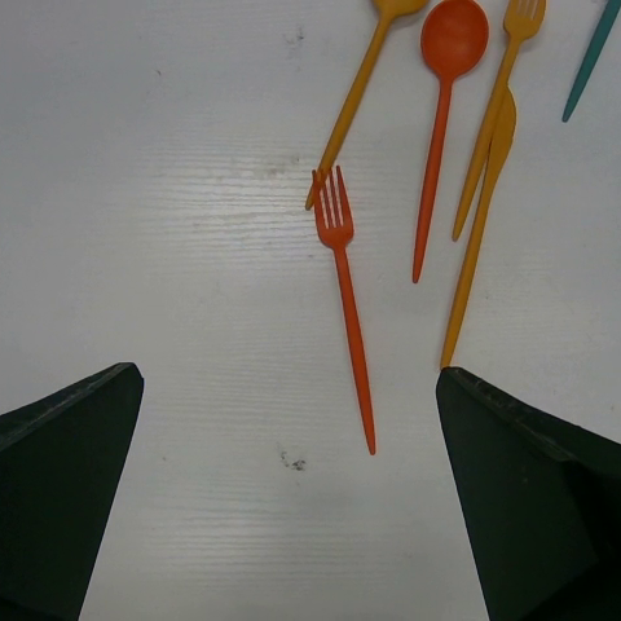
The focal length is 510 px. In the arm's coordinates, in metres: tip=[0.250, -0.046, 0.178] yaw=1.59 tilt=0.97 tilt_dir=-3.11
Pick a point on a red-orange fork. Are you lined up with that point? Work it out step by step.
Red-orange fork: pixel (347, 304)
Going straight down, the gripper lands at: (301, 370)
Gap right in the picture ≈ 0.028 m
Gap up in the picture ≈ 0.040 m
Picture right, in the arm's axes = (cos(yaw), sin(yaw)) = (cos(1.59), sin(1.59)) = (-0.019, 1.000)
Picture up, in the arm's axes = (-sin(yaw), cos(yaw)) = (-1.000, -0.019)
Move = gap right × picture right + gap up × picture up = 0.028 × (-0.019, 1.000) + 0.040 × (-1.000, -0.019) = (-0.041, 0.027) m
Target = tip + move = (0.250, -0.046) + (-0.041, 0.027) = (0.209, -0.019) m
Distance to move = √((-0.041)² + 0.027²) = 0.049 m
Lined up (within 0.02 m)? 0.049 ≥ 0.02, so no
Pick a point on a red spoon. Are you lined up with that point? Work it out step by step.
Red spoon: pixel (453, 39)
Going straight down, the gripper lands at: (301, 370)
Gap right in the picture ≈ 0.093 m
Gap up in the picture ≈ 0.203 m
Picture right, in the arm's axes = (cos(yaw), sin(yaw)) = (cos(1.59), sin(1.59)) = (-0.019, 1.000)
Picture up, in the arm's axes = (-sin(yaw), cos(yaw)) = (-1.000, -0.019)
Move = gap right × picture right + gap up × picture up = 0.093 × (-0.019, 1.000) + 0.203 × (-1.000, -0.019) = (-0.205, 0.089) m
Target = tip + move = (0.250, -0.046) + (-0.205, 0.089) = (0.045, 0.043) m
Distance to move = √((-0.205)² + 0.089²) = 0.223 m
Lined up (within 0.02 m)? 0.223 ≥ 0.02, so no
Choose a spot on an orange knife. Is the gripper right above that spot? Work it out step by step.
Orange knife: pixel (474, 247)
Going straight down, the gripper lands at: (301, 370)
Gap right in the picture ≈ 0.106 m
Gap up in the picture ≈ 0.076 m
Picture right, in the arm's axes = (cos(yaw), sin(yaw)) = (cos(1.59), sin(1.59)) = (-0.019, 1.000)
Picture up, in the arm's axes = (-sin(yaw), cos(yaw)) = (-1.000, -0.019)
Move = gap right × picture right + gap up × picture up = 0.106 × (-0.019, 1.000) + 0.076 × (-1.000, -0.019) = (-0.078, 0.105) m
Target = tip + move = (0.250, -0.046) + (-0.078, 0.105) = (0.172, 0.059) m
Distance to move = √((-0.078)² + 0.105²) = 0.131 m
Lined up (within 0.02 m)? 0.131 ≥ 0.02, so no
